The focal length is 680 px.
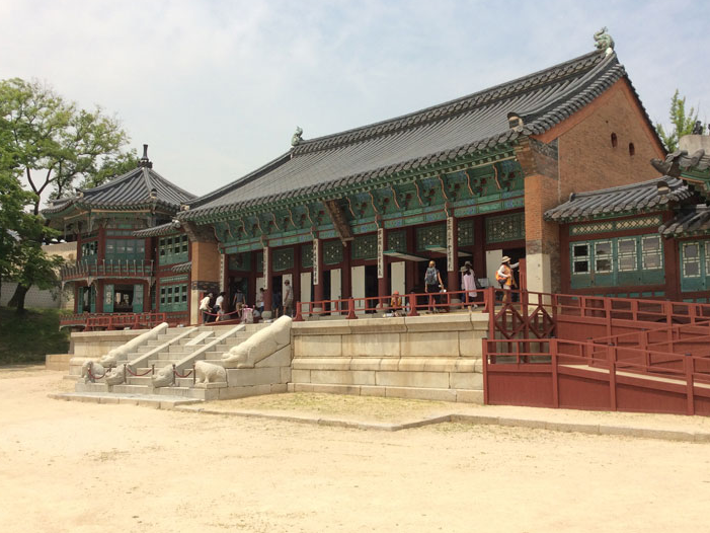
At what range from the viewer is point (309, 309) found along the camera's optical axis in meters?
28.0

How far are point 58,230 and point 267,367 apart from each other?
27.2 metres

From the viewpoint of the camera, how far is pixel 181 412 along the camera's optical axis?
51.0 feet

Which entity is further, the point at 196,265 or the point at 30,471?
the point at 196,265

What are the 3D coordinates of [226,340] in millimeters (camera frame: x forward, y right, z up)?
(20815, -3923, -2271)

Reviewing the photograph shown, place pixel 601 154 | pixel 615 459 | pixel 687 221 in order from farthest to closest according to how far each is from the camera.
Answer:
pixel 601 154, pixel 687 221, pixel 615 459

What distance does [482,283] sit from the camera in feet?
70.2

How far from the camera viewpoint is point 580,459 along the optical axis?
9474 millimetres

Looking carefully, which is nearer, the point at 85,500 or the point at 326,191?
the point at 85,500

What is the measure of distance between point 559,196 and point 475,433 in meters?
10.3

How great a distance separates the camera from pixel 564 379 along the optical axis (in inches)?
539

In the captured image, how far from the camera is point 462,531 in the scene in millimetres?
6327

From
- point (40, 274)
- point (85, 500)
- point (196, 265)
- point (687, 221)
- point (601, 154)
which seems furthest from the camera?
point (40, 274)

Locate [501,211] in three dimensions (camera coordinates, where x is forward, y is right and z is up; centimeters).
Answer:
(2099, 453, 170)

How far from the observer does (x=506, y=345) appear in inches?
644

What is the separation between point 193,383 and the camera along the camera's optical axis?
702 inches

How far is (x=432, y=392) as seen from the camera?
631 inches

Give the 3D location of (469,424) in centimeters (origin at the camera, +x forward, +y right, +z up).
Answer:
(1289, 217, -299)

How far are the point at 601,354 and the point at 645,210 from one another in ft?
14.1

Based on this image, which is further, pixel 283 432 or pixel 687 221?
pixel 687 221

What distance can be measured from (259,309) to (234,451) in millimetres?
17049

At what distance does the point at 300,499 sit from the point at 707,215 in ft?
44.3

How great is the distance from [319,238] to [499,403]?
41.7 ft
